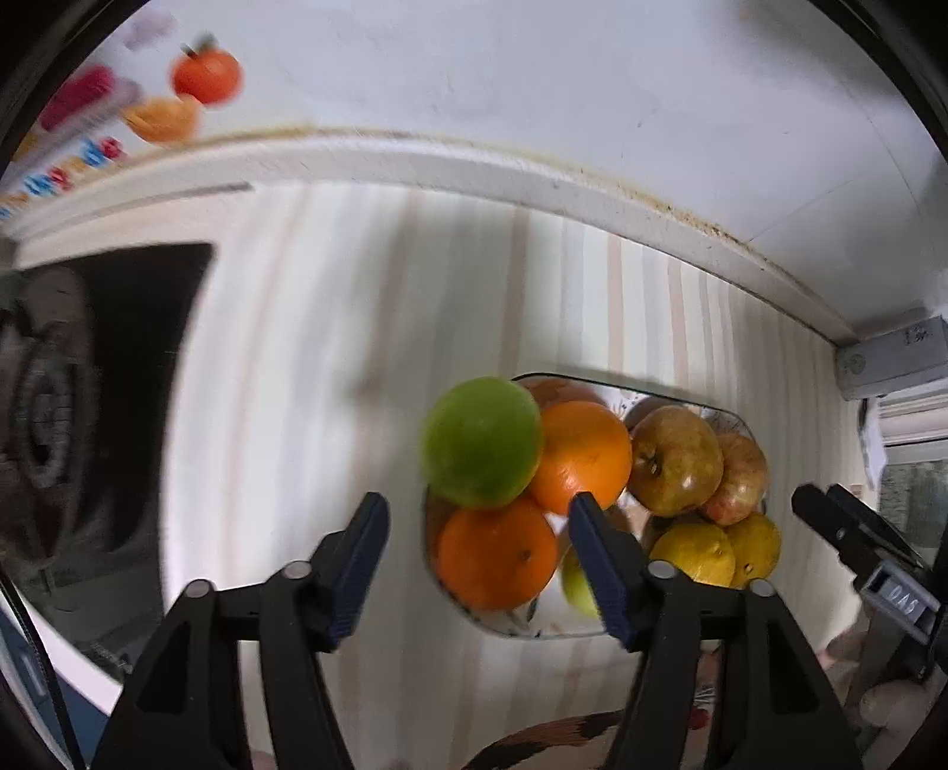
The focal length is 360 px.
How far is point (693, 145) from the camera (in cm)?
16.9
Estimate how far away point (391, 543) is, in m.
0.21
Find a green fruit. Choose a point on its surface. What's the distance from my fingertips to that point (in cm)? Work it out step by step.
Where the fingertips would meet: at (475, 497), depth ≈ 13.1 cm
Green fruit: at (481, 442), depth ≈ 14.6 cm
Ahead = object depth - fingertip depth = 14.6 - 13.1 = 1.5 cm
Right of the fingertips ≈ 0.3 cm
Down from the fingertips ≈ -1.9 cm
Straight-line distance = sqrt(ahead^2 + right^2 + down^2) = sqrt(1.5^2 + 0.3^2 + (-1.9)^2) = 2.4 cm
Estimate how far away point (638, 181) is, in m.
0.22
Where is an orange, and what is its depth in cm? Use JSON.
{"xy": [587, 448], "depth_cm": 18.1}
